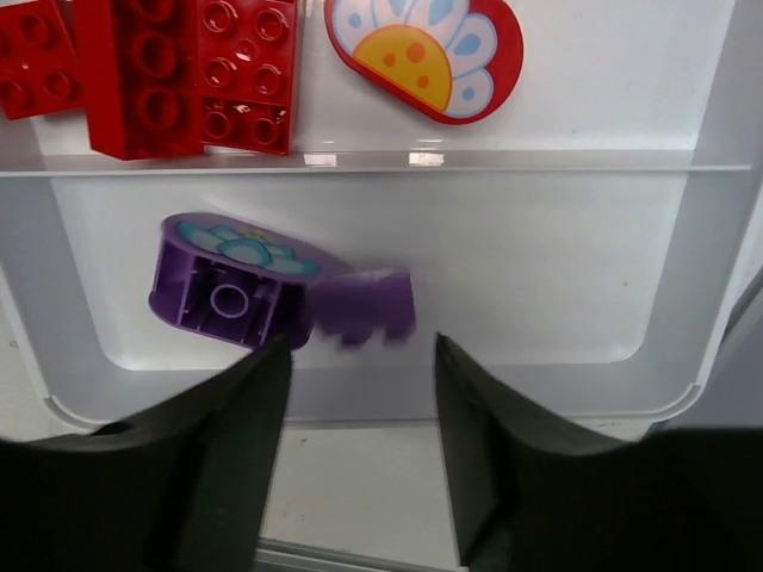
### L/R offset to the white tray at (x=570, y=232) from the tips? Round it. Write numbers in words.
Right: nine centimetres.

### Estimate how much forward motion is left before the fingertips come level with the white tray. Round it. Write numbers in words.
Six centimetres.

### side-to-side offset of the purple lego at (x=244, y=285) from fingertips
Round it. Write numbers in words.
Left: four centimetres.

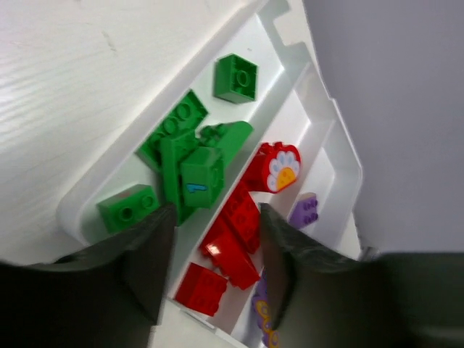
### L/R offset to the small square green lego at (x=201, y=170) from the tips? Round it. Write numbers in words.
Left: one centimetre.

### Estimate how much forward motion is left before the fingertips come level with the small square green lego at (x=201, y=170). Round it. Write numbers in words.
Four centimetres.

